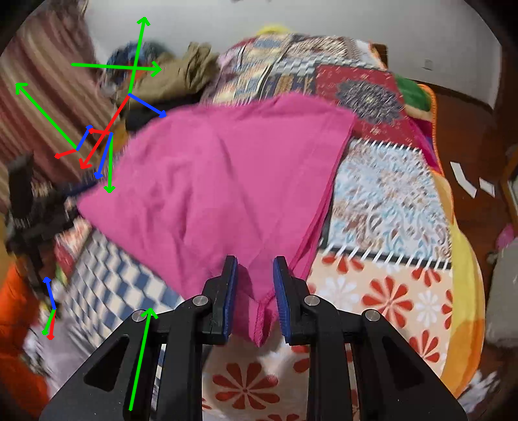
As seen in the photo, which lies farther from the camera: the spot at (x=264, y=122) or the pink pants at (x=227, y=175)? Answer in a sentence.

I'd go with the spot at (x=264, y=122).

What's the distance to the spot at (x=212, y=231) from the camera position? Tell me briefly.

Close to 14.4 cm.

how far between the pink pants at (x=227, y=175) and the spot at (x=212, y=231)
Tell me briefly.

About 5.8 cm apart.

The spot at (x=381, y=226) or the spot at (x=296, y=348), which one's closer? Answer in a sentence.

The spot at (x=296, y=348) sits closer.

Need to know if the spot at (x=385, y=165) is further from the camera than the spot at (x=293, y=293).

yes

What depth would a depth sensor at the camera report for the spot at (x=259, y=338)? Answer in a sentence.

I'd say 9.9 cm.

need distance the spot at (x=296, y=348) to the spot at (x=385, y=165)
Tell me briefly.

Close to 20.2 cm.

